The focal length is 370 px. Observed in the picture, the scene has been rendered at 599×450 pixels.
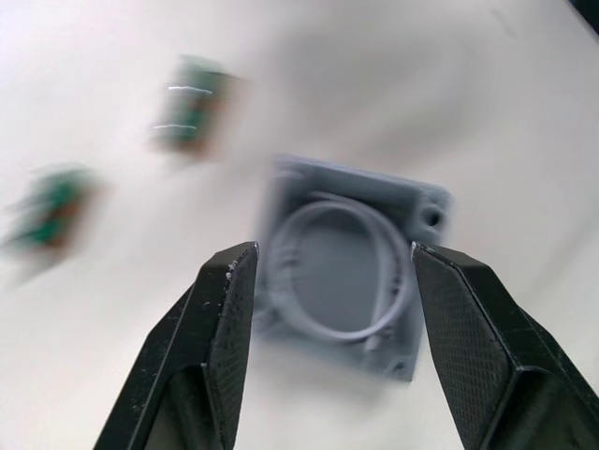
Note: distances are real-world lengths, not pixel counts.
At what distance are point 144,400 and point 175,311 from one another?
17mm

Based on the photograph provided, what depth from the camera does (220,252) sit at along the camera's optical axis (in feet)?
0.280

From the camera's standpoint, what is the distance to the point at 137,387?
0.181ft

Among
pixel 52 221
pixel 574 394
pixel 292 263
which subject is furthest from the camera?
pixel 52 221

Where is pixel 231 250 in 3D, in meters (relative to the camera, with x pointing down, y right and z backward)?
(0.006, -0.016, -0.087)

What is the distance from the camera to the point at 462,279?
0.236ft

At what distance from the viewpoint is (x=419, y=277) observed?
0.099 m

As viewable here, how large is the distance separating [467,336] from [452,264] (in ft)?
0.050

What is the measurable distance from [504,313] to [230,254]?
0.185ft

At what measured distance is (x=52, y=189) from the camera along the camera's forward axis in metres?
0.207

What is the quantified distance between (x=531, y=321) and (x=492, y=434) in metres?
0.021

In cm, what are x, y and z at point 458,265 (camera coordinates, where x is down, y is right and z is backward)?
(0.9, 3.3, -7.6)

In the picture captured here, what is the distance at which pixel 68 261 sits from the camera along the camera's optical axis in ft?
0.655

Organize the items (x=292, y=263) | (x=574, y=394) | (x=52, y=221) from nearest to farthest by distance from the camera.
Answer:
(x=574, y=394)
(x=292, y=263)
(x=52, y=221)

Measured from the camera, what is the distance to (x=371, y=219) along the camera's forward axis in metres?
0.156

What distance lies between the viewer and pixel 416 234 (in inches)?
5.30

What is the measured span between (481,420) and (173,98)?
20.9cm

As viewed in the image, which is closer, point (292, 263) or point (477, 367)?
point (477, 367)

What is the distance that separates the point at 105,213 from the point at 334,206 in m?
0.130

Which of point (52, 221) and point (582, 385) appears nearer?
point (582, 385)

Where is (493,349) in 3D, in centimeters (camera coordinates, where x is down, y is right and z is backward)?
(2.1, 3.2, -6.1)

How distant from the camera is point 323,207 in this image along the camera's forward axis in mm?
159
